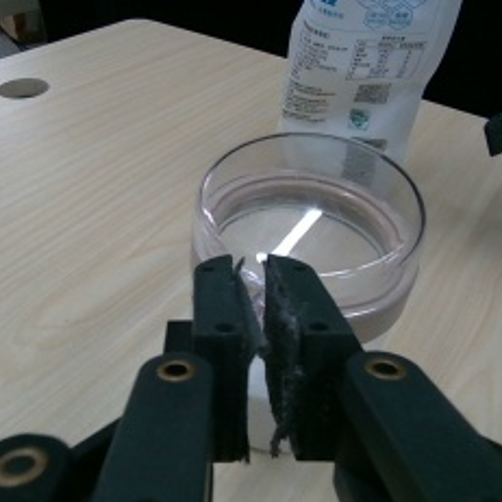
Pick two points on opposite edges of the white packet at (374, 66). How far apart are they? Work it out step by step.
Actual size: about 8.9 cm
Edge pixels: (290, 43), (426, 81)
Size in pixels = sqrt((426 - 290)^2 + (81 - 43)^2) = 141 px
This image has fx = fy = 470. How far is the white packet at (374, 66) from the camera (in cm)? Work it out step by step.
Depth = focal length * actual size / size in pixels = 470 * 8.9 / 141 = 29.7 cm
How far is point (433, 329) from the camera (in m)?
0.260
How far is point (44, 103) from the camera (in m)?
0.440
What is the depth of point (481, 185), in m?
0.371
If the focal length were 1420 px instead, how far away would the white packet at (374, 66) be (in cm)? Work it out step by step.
Depth = focal length * actual size / size in pixels = 1420 * 8.9 / 141 = 89.6 cm
